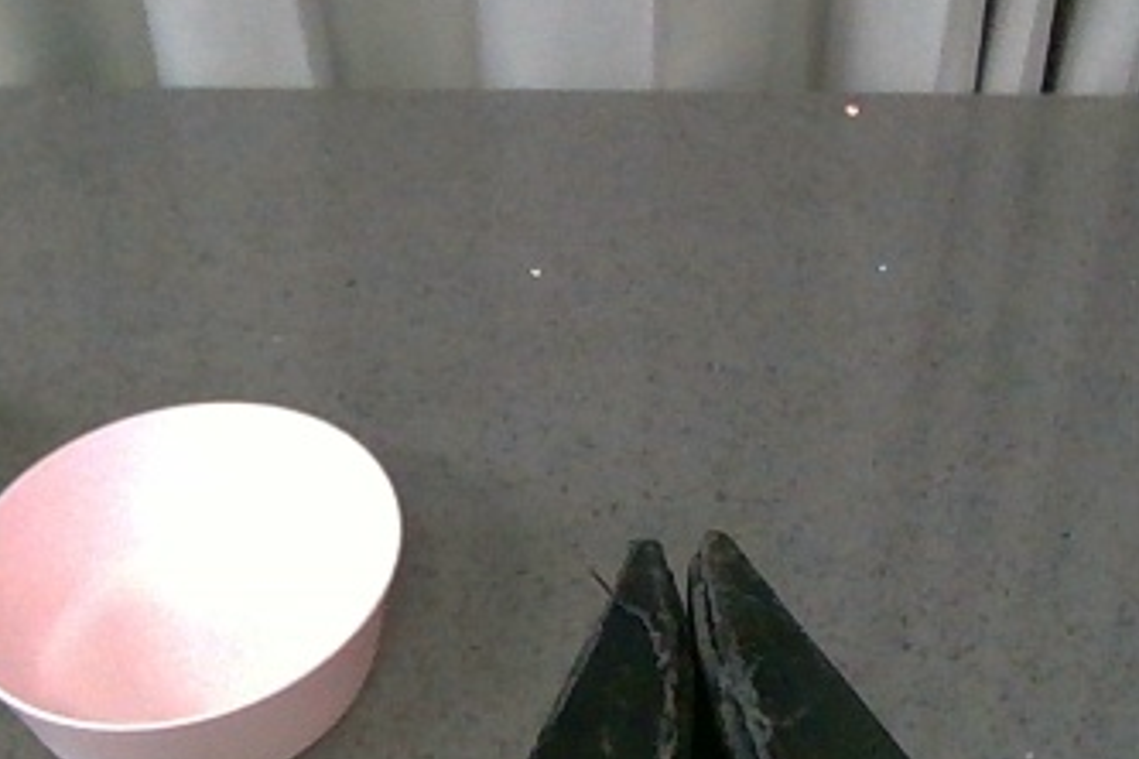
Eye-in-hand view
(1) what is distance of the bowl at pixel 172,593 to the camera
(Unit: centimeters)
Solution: It's 41.2 cm away.
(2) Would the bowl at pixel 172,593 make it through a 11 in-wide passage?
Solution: yep
